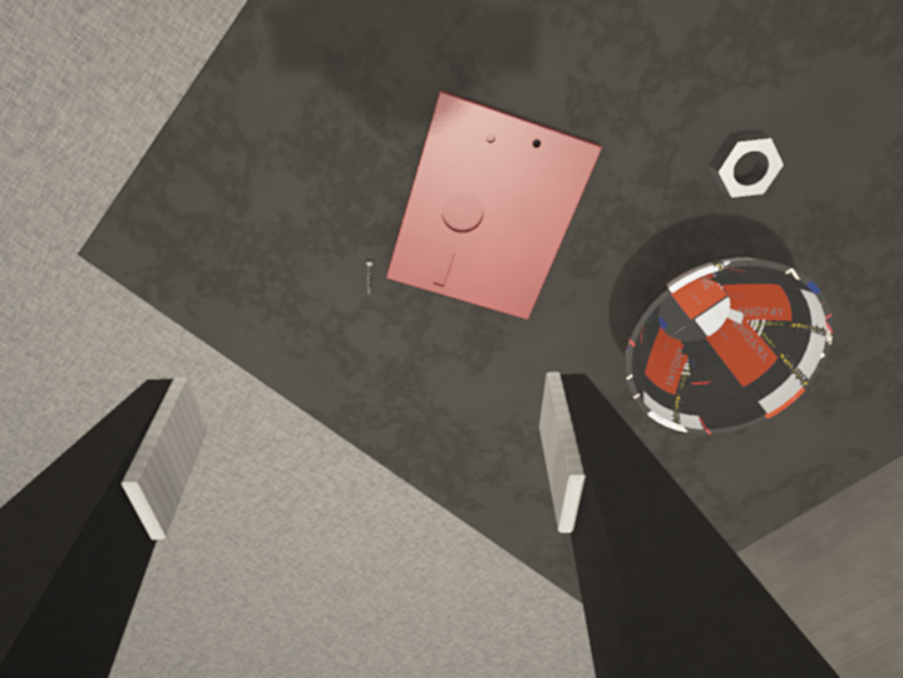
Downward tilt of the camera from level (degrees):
61
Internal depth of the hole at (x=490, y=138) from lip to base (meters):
0.005
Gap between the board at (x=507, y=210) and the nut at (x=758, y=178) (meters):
0.070
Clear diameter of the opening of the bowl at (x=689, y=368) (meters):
0.115
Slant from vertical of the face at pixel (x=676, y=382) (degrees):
32
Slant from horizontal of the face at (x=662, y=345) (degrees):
53
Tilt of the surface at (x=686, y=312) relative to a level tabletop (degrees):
0
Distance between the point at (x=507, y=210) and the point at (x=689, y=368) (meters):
0.171
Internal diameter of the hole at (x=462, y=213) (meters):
0.026
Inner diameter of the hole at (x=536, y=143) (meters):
0.005
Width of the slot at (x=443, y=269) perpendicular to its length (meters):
0.008
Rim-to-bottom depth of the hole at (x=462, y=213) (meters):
0.006
